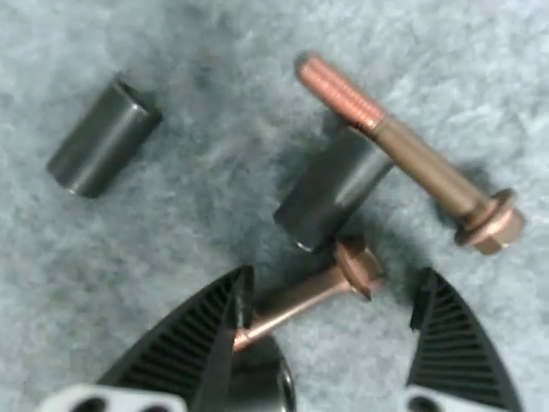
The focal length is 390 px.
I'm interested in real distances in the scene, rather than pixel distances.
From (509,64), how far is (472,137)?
2.3 centimetres

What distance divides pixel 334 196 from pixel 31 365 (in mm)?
128

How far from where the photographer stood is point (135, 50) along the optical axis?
0.409 feet

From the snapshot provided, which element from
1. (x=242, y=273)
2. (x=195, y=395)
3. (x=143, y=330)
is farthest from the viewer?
(x=143, y=330)

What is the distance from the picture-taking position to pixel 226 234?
0.128 metres

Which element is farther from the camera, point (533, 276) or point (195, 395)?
point (533, 276)

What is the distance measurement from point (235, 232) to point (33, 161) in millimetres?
74

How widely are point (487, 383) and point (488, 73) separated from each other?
8.5 centimetres

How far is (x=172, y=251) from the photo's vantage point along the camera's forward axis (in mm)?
131

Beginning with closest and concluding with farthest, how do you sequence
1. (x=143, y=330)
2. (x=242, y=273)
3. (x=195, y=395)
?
(x=195, y=395) → (x=242, y=273) → (x=143, y=330)

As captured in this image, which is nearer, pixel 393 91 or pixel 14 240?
pixel 393 91

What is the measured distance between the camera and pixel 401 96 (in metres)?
0.117

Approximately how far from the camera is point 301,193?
11.1 centimetres

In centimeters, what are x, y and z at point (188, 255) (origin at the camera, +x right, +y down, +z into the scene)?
(-3.3, 1.7, 13.1)

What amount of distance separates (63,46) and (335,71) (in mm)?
90

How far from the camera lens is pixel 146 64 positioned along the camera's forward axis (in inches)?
4.92

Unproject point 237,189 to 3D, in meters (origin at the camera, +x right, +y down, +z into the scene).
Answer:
(-0.016, -0.006, 0.126)

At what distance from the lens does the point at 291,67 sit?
0.394 feet

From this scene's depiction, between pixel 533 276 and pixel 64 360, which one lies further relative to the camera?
pixel 64 360

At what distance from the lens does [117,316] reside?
137mm

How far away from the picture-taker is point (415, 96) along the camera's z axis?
0.117m

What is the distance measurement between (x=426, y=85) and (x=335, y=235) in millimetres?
53

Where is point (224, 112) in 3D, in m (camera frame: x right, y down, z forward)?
(-0.019, -0.030, 0.124)
